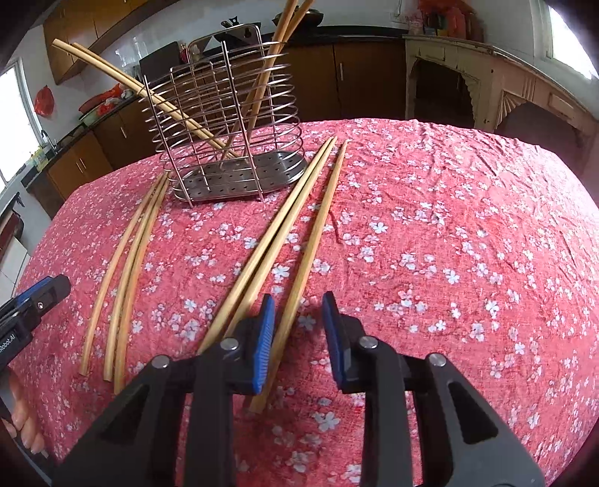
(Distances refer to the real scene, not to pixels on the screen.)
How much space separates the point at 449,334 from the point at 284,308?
0.10 meters

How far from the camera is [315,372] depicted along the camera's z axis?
0.10 metres

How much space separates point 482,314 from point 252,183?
0.694 ft

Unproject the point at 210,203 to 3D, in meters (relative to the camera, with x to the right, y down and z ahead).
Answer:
(-0.084, -0.039, 0.206)

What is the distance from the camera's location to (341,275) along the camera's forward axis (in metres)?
0.14

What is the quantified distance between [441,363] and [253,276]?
11.8cm

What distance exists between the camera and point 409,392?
0.291 ft

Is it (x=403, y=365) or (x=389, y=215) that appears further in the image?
(x=389, y=215)

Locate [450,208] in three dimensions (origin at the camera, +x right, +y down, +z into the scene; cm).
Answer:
(12.9, -3.0, 16.3)

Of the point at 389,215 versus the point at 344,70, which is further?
the point at 344,70

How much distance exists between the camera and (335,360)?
77 millimetres

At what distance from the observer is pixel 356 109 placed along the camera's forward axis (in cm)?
114.6

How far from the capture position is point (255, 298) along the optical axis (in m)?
0.14

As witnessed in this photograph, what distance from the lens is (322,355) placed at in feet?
0.36

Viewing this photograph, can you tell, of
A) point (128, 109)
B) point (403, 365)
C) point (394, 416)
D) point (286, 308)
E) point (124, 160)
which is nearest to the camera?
point (394, 416)

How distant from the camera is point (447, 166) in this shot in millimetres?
200

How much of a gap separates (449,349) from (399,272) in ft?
0.19
